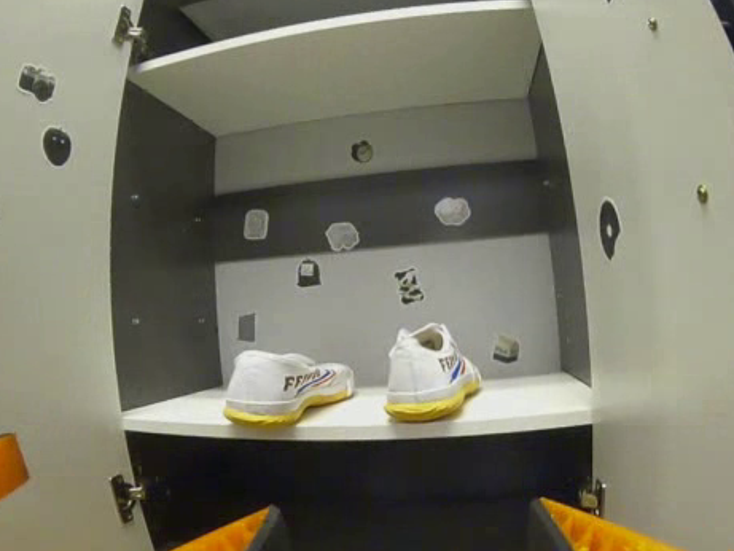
Of the two, the point at [355, 136] and the point at [23, 539], which one is farther back?
A. the point at [23, 539]
B. the point at [355, 136]
-> B
Estimate how far from the lens the point at [417, 263] is.
A. 4.917 meters
B. 0.731 meters
C. 2.604 meters
D. 1.379 meters
-> B
Where along the depth axis is the point at [10, 244], counting from the camera?
A. 1.486 meters
B. 0.345 meters
C. 3.083 meters
D. 0.716 meters
-> B
